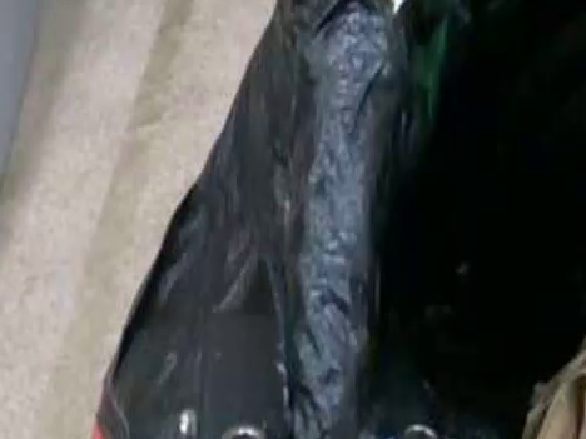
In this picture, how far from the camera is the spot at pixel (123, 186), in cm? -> 63.5
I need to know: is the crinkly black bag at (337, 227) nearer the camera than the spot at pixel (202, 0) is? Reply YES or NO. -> YES
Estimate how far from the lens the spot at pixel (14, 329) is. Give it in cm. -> 53.4
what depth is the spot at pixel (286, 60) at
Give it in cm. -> 12.6
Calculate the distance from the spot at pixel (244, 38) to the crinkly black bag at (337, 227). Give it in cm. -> 69.3
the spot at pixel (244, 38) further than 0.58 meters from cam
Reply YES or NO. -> YES
